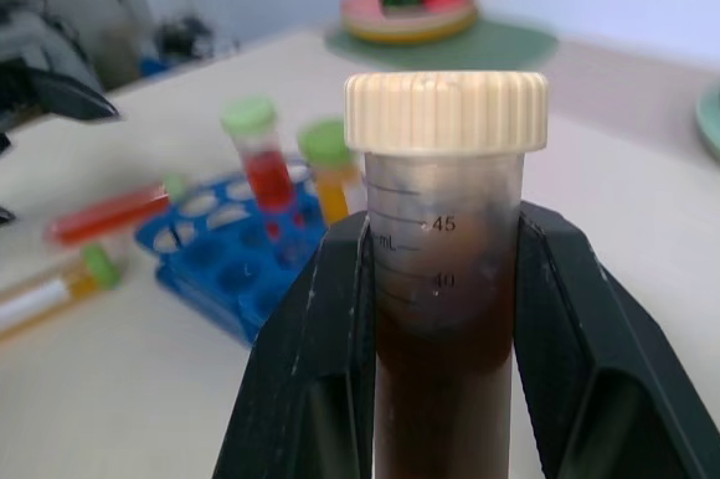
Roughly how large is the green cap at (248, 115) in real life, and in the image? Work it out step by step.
Physical span ≈ 3.3 cm
Endpoints: (221, 118), (275, 113)
Apparent span = √((275 - 221)² + (118 - 113)²) = 54 px
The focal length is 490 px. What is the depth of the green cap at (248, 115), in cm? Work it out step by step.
Distance = focal length × physical span / apparent span = 490 × 3.3 / 54 = 29.9 cm
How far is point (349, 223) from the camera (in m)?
0.088
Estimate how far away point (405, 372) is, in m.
0.085
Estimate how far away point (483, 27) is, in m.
0.732
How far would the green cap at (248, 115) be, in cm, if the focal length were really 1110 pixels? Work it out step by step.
Distance = focal length × physical span / apparent span = 1110 × 3.3 / 54 = 67.8 cm
